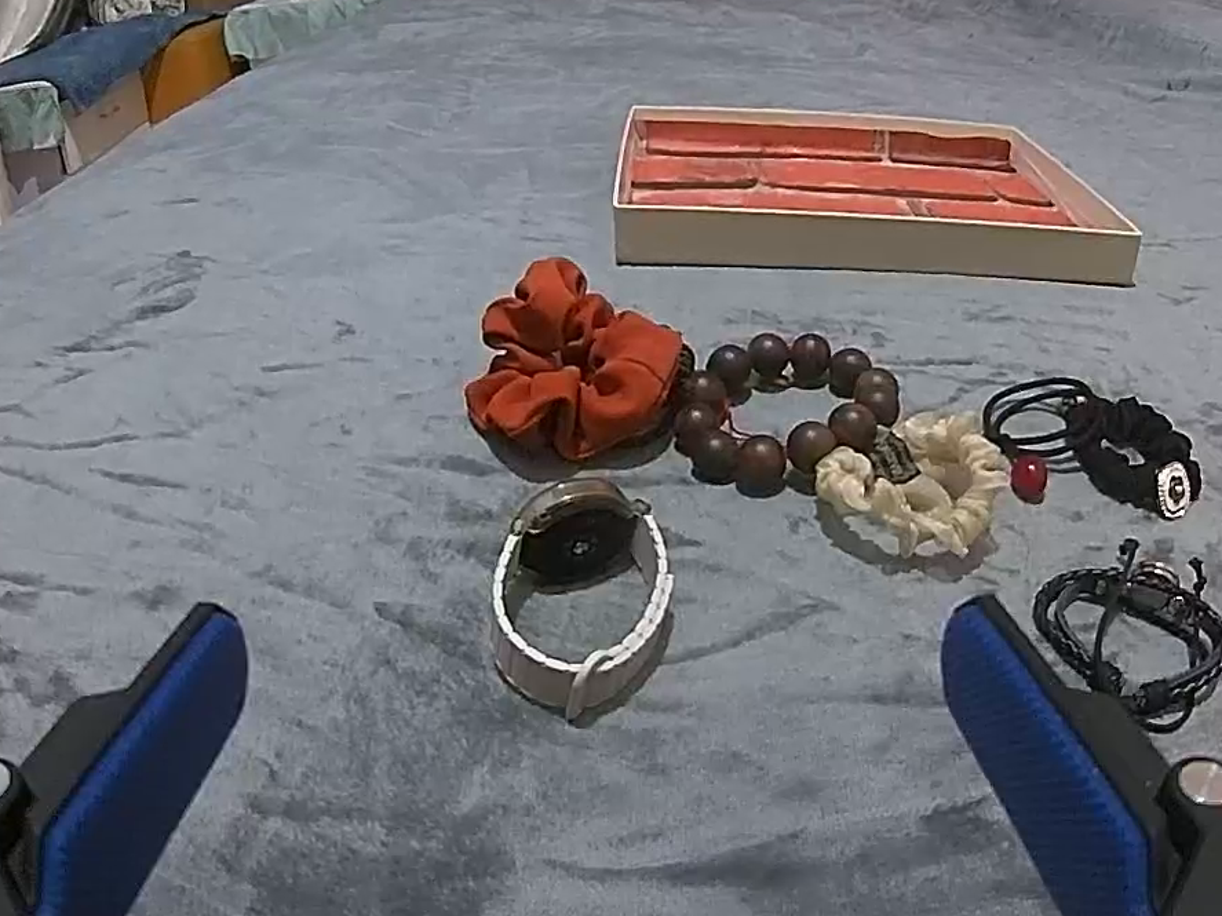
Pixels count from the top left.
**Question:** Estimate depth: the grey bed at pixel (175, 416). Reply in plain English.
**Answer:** Seen from the camera, the grey bed at pixel (175, 416) lies at a depth of 365 millimeters.

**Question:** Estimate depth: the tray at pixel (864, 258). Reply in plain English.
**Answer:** Seen from the camera, the tray at pixel (864, 258) lies at a depth of 472 millimeters.

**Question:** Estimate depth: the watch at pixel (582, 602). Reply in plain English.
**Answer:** Seen from the camera, the watch at pixel (582, 602) lies at a depth of 277 millimeters.

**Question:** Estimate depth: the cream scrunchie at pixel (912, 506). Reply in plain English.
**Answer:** Seen from the camera, the cream scrunchie at pixel (912, 506) lies at a depth of 295 millimeters.

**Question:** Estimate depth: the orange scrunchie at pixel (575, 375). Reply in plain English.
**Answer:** Seen from the camera, the orange scrunchie at pixel (575, 375) lies at a depth of 325 millimeters.

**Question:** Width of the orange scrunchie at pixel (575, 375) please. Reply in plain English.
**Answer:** In reality, the orange scrunchie at pixel (575, 375) is 84 millimeters wide.

